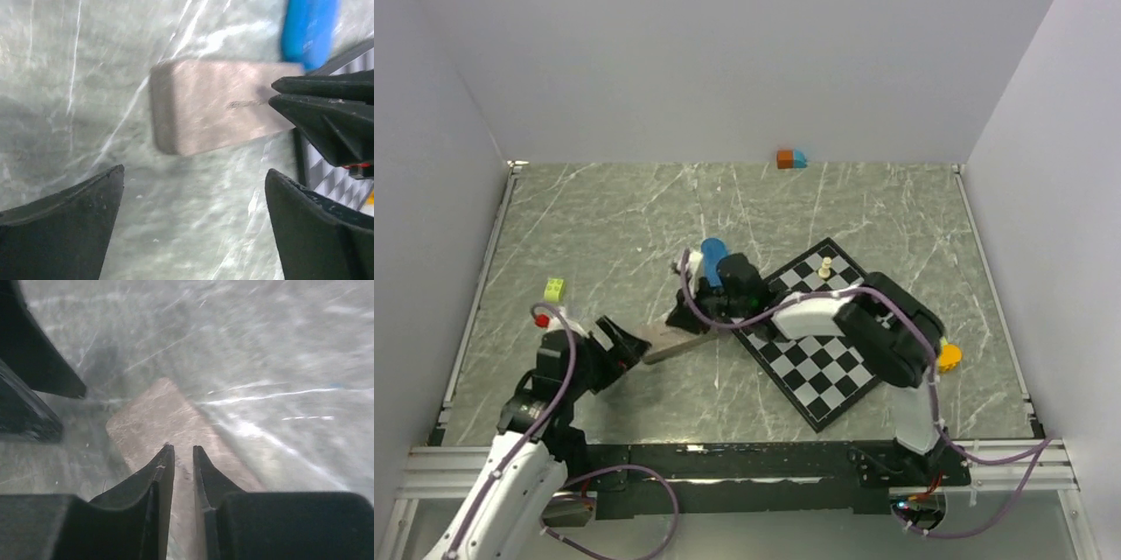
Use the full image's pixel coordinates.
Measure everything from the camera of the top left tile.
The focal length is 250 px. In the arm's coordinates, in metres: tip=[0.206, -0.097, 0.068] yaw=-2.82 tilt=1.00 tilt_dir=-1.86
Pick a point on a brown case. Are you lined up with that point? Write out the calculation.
Brown case: pixel (220, 105)
Where the gripper would land, going straight down: (145, 156)
Offset right in the image ≈ 0.042 m
Offset up in the image ≈ 0.040 m
Image right, in the arm's axes = (cos(yaw), sin(yaw)) = (cos(-2.82), sin(-2.82)) = (-0.949, -0.316)
Image up, in the arm's axes = (-sin(yaw), cos(yaw)) = (0.316, -0.949)
Move = offset right · image right + offset up · image up = 0.042 · (-0.949, -0.316) + 0.040 · (0.316, -0.949) = (-0.027, -0.051) m
Target = tip + move = (0.206, -0.097) + (-0.027, -0.051) = (0.179, -0.148) m
Length of the move = √((-0.027)² + (-0.051)²) = 0.058 m
Lined up (within 0.02 m)? 0.058 ≥ 0.02, so no
